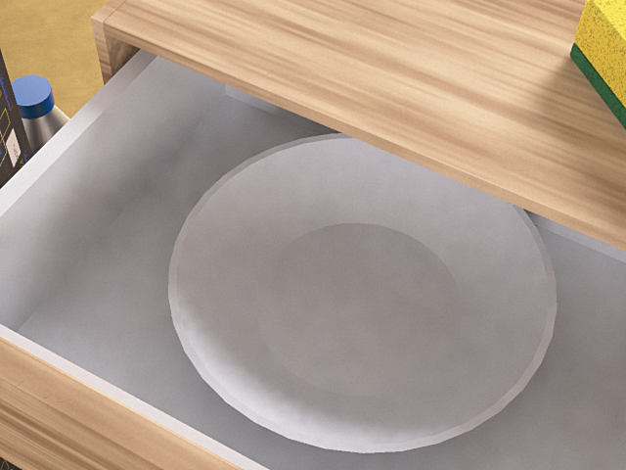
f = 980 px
> Using depth, how far is the plate at pixel (360, 297) from the surface at (61, 100)? No need to be exact.
The real-world distance between the plate at pixel (360, 297) and the surface at (61, 100) is approximately 1.78 m.
> How much is the distance from the surface at (293, 137) to the surface at (575, 244)? No need to be exact.
The 3D distance between the surface at (293, 137) and the surface at (575, 244) comes to 0.13 m.
> Camera distance of the surface at (415, 339)? No need to be exact.
Looking through the camera, the surface at (415, 339) is about 0.37 m away.
> From the camera, how far is the plate at pixel (360, 297)? No need to be exact.
The distance between the lens and the plate at pixel (360, 297) is 0.38 m.
